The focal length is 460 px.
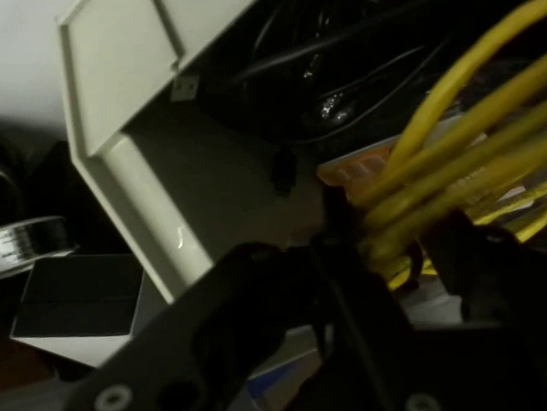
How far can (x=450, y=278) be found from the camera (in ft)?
0.446

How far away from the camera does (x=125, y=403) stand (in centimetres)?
7.7

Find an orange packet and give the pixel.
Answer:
(357, 164)

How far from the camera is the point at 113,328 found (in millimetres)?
312

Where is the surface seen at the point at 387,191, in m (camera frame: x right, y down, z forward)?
(0.037, -0.004, 0.144)

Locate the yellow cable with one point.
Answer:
(419, 208)

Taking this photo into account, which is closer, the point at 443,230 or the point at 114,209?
the point at 443,230

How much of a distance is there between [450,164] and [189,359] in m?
0.092

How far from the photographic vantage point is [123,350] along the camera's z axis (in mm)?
89

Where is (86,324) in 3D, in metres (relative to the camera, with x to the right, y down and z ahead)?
(-0.120, 0.077, 0.314)

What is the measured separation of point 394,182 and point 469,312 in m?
0.046

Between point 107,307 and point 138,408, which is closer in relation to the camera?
point 138,408

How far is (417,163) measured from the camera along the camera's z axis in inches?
5.43

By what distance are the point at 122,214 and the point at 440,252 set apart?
0.129 meters

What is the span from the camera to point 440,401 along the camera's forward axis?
0.068m

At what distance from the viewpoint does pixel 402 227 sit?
0.143 meters

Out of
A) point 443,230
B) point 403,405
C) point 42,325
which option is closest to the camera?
point 403,405

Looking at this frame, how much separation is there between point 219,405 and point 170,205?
12.3 centimetres

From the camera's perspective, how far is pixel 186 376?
3.33 inches
